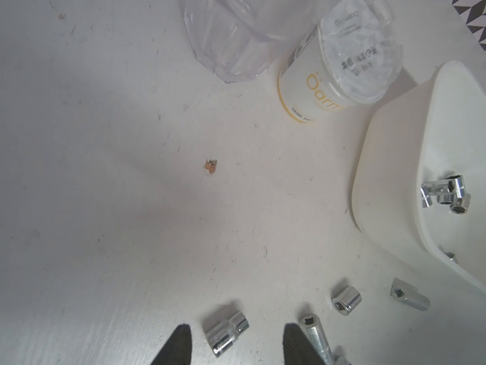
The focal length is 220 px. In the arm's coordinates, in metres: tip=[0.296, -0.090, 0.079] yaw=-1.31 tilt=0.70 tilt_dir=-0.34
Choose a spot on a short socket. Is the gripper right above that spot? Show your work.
Short socket: at (226, 332)
Where the gripper would land: (182, 287)
Error right in the image ≈ 0.034 m
Error up in the image ≈ -0.035 m
Image right, in the arm's axes = (cos(yaw), sin(yaw)) = (cos(-1.31), sin(-1.31)) = (0.258, -0.966)
Image up, in the arm's axes = (-sin(yaw), cos(yaw)) = (0.966, 0.258)
Move = error right × image right + error up × image up = 0.034 × (0.258, -0.966) + (-0.035) × (0.966, 0.258) = (-0.025, -0.042) m
New position = tip + move = (0.296, -0.090) + (-0.025, -0.042) = (0.271, -0.132) m
Distance to move = √((-0.025)² + (-0.042)²) = 0.049 m
Lined up (within 0.02 m)? 0.049 ≥ 0.02, so no
